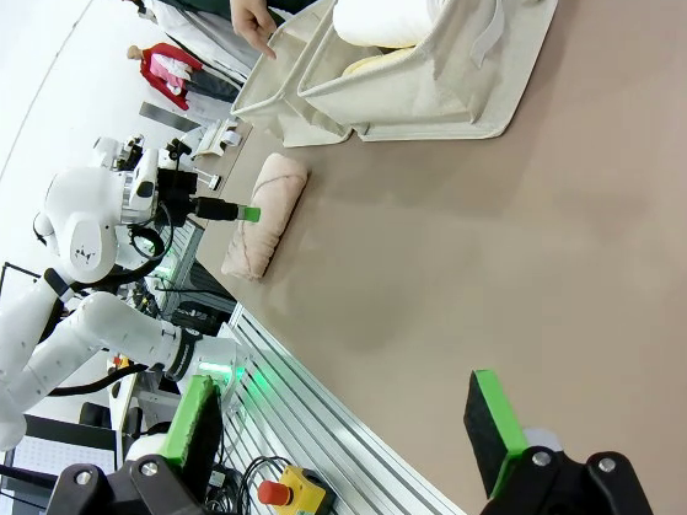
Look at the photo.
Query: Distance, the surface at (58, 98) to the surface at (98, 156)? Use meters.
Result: 2.738 meters
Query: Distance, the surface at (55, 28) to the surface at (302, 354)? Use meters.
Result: 4.657 meters
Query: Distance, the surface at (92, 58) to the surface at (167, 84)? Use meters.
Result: 0.873 meters
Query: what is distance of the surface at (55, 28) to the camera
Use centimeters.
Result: 331.5 centimeters
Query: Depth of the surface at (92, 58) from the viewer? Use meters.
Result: 3.618 meters
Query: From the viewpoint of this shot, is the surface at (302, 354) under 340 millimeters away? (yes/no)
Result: no
